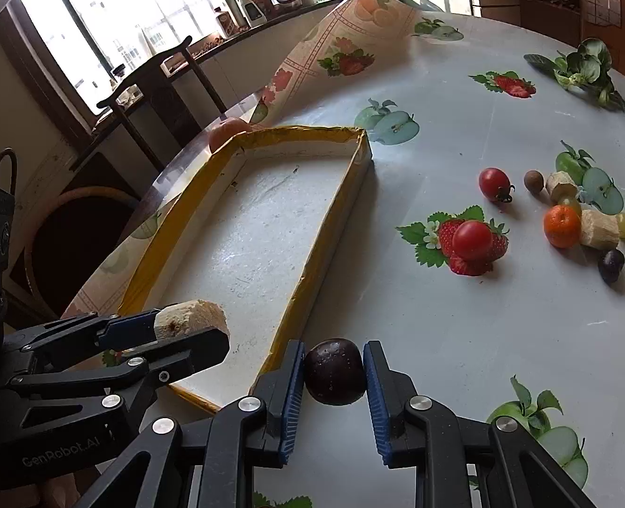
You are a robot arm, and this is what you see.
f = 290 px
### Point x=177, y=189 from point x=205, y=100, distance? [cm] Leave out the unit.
83.0

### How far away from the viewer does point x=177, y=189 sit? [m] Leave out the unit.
0.518

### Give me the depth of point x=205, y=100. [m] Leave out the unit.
1.097

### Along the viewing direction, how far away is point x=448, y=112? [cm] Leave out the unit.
29.7

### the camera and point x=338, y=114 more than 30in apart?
No

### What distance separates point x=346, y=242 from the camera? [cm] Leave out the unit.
25.6

